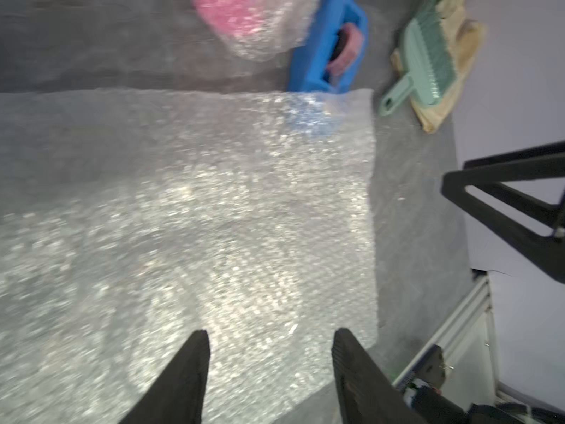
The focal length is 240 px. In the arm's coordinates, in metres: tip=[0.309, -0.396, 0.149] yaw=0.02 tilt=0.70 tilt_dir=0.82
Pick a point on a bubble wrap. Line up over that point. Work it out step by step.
Bubble wrap: at (130, 218)
Spot straight below the gripper: (191, 273)
Error right in the image ~ -0.046 m
Error up in the image ~ 0.045 m
Image right, in the arm's axes = (cos(yaw), sin(yaw)) = (cos(0.02), sin(0.02)) = (1.000, 0.020)
Image up, in the arm's axes = (-sin(yaw), cos(yaw)) = (-0.020, 1.000)
Move = error right * image right + error up * image up = -0.046 * (1.000, 0.020) + 0.045 * (-0.020, 1.000) = (-0.047, 0.044) m
New position = tip + move = (0.309, -0.396) + (-0.047, 0.044) = (0.262, -0.352) m
Distance to move = sqrt((-0.047)**2 + 0.044**2) = 0.064 m
Already lined up (within 0.02 m)? 0.064 >= 0.02, so no
